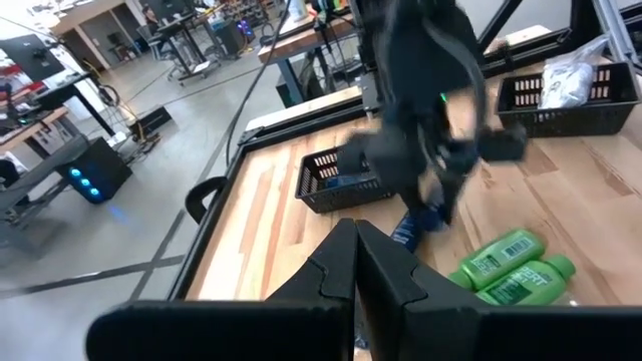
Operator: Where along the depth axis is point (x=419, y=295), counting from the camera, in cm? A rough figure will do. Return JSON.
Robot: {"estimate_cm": 6}
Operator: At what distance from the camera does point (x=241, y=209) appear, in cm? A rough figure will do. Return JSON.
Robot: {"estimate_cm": 62}
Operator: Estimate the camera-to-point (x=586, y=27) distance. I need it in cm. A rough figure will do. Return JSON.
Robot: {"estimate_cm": 59}
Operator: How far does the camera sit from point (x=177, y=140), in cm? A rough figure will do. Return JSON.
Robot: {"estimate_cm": 392}
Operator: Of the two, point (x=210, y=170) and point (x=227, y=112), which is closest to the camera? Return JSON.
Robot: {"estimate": "point (x=210, y=170)"}
